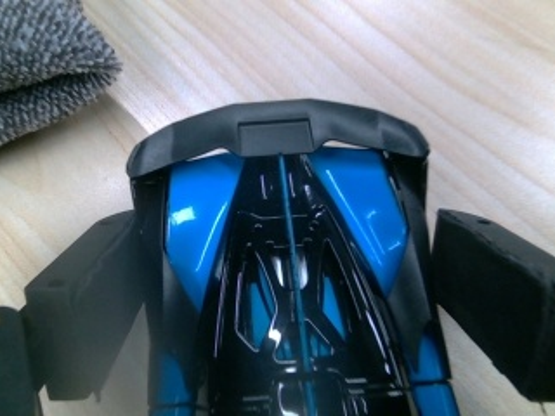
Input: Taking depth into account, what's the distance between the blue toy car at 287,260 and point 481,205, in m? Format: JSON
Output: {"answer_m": 0.080}
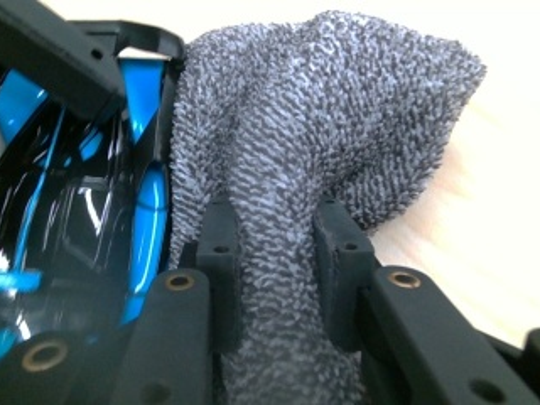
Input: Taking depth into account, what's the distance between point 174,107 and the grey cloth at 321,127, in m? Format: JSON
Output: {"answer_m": 0.047}
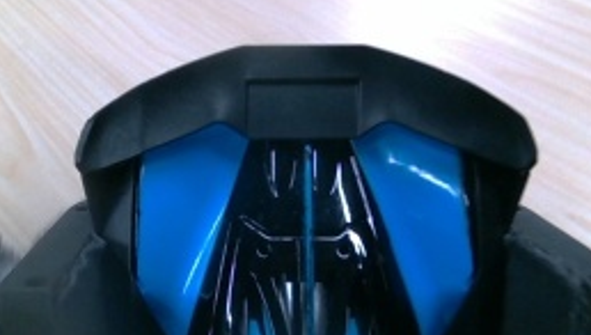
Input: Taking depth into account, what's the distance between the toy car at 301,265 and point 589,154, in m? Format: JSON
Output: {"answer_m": 0.246}
